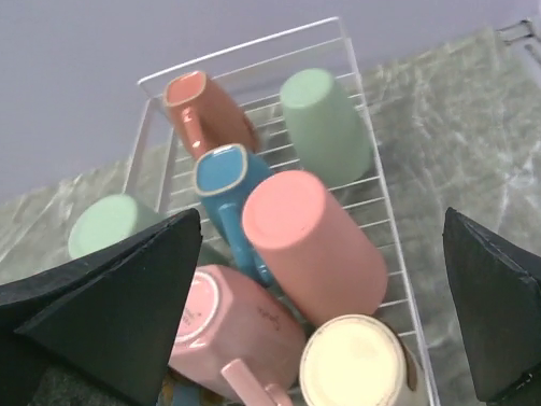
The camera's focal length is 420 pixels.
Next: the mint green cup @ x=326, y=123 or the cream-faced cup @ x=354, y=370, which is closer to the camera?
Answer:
The cream-faced cup
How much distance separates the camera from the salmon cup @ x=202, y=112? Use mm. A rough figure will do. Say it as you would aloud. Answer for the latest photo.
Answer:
Four hundred twenty-nine millimetres
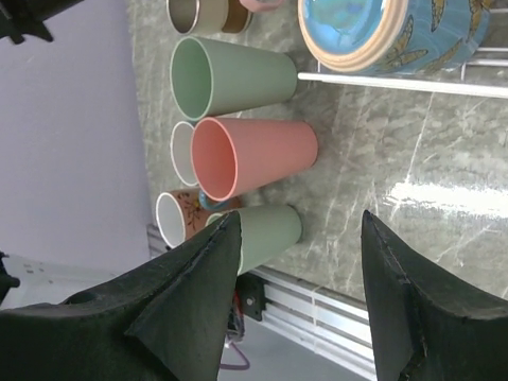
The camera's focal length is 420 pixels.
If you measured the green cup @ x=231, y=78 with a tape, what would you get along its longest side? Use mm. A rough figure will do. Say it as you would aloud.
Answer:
One hundred forty-two millimetres
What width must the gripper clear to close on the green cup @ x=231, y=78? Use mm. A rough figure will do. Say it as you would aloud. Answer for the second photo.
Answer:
Seventy-four millimetres
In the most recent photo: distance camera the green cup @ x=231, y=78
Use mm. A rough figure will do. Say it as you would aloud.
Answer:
Four hundred twenty-three millimetres
